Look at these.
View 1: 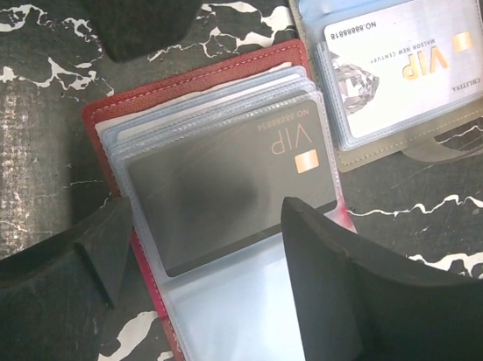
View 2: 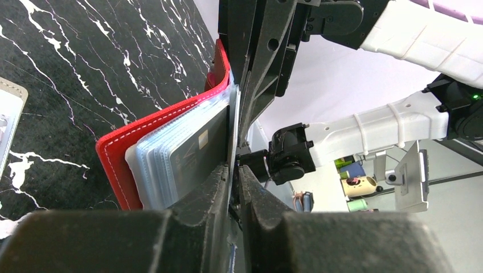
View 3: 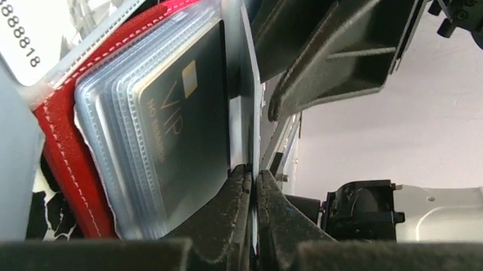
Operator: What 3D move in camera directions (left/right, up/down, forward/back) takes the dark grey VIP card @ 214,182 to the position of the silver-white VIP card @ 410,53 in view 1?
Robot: 95 millimetres right; 61 millimetres up; 22 millimetres forward
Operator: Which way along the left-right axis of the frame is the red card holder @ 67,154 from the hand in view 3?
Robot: left
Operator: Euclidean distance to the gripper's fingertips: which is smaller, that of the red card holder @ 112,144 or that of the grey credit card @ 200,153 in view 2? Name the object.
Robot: the grey credit card
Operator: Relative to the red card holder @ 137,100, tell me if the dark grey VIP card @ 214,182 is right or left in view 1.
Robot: right
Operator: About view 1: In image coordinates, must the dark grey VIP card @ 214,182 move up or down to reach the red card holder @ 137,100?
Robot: up
